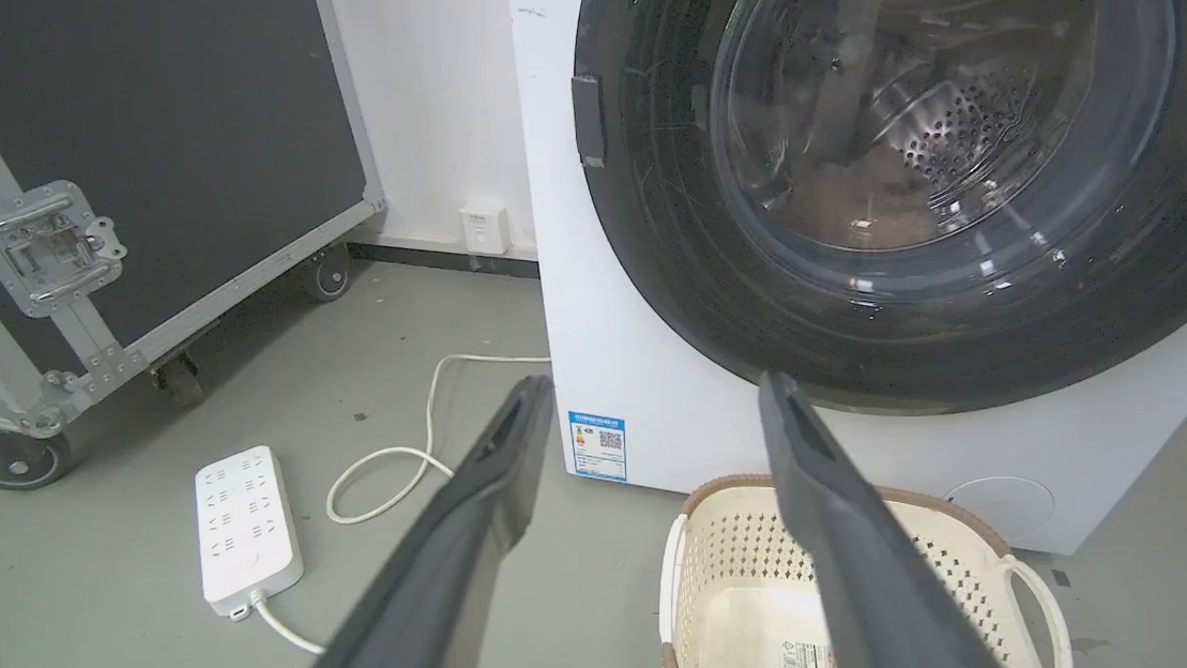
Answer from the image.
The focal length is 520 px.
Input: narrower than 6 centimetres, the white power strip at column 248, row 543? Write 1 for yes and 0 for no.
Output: 0
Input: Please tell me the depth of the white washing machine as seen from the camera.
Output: 43.9 centimetres
